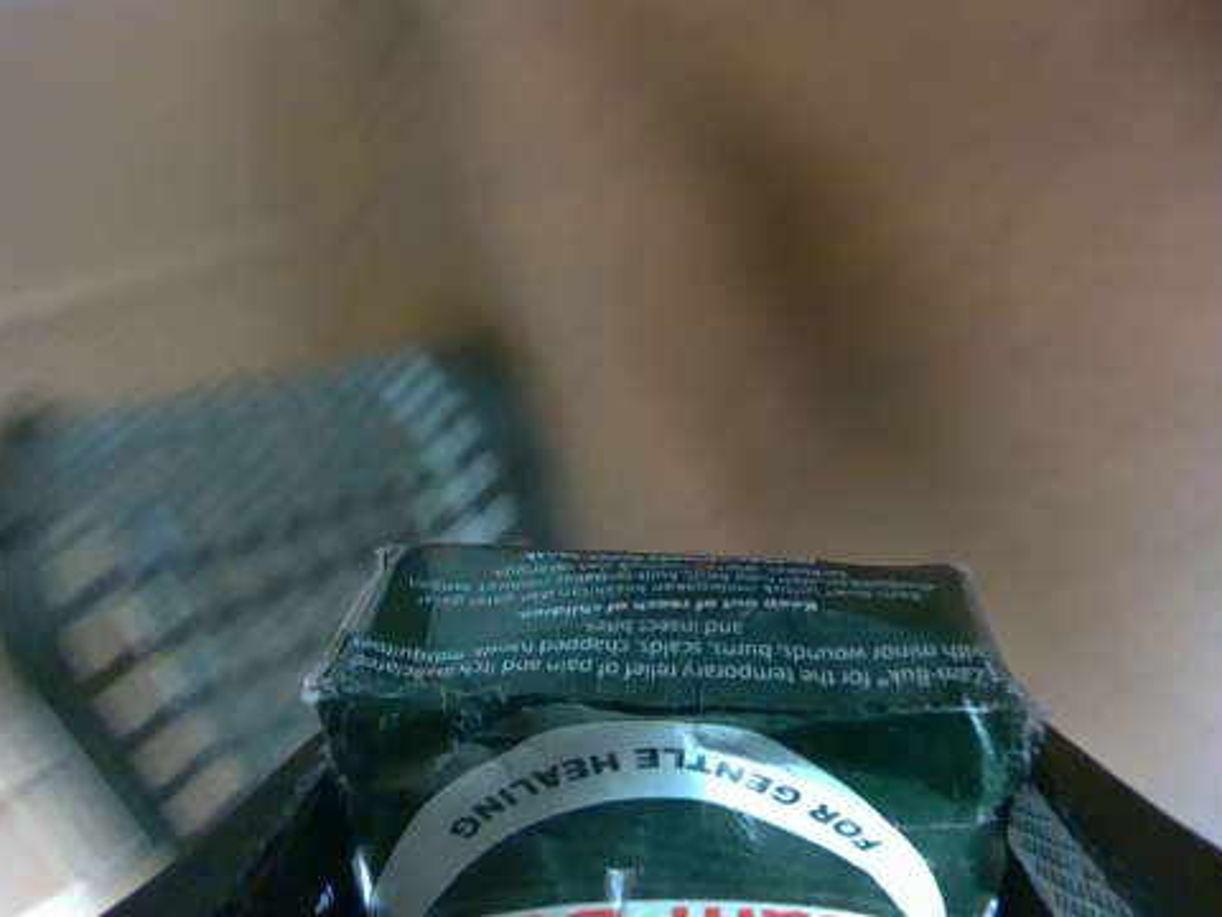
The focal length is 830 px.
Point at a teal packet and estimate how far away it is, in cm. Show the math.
Position in the image: (653, 734)
Endpoints: (324, 731), (1039, 731)
Size in pixels = 1039 - 324 = 715 px
Actual size ≈ 5.8 cm
Depth = focal length × actual size / size in pixels = 830 × 5.8 / 715 = 6.7 cm
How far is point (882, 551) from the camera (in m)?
0.237
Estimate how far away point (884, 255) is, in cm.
19.2
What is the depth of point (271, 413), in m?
0.509
